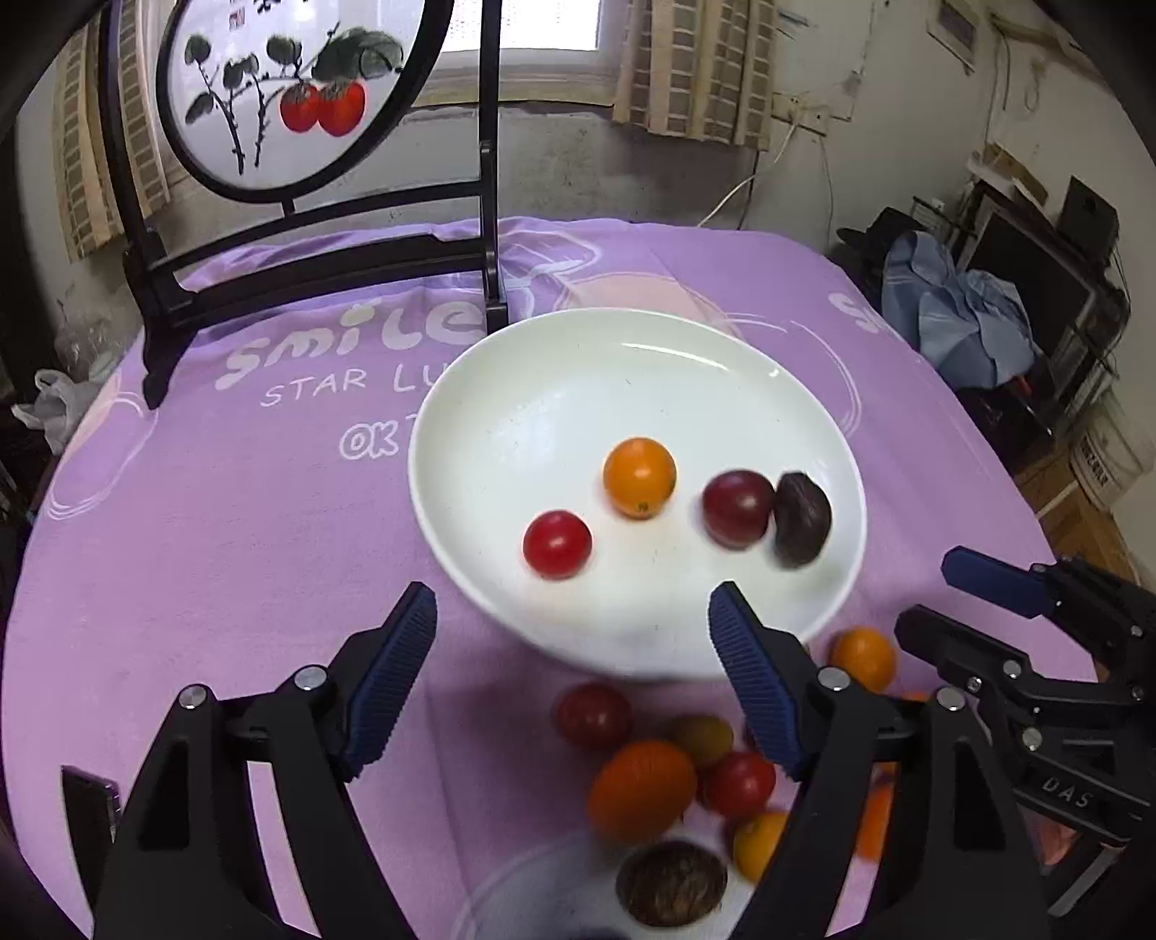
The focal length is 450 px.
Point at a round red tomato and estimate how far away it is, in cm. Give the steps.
Location: (555, 547)
Opposite edges: (533, 568), (581, 520)
Size in pixels = sqrt((581 - 533)^2 + (568 - 520)^2) = 68 px
Actual size ≈ 3.0 cm
Distance = focal length * actual size / size in pixels = 450 * 3.0 / 68 = 19.9 cm
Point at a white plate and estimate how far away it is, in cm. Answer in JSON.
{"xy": [515, 432], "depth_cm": 26.1}
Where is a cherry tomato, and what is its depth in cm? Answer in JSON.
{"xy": [592, 716], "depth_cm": 15.2}
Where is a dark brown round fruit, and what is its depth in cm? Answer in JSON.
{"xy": [800, 504], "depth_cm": 19.4}
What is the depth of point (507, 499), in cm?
23.1
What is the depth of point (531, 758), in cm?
15.8
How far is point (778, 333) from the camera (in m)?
0.35
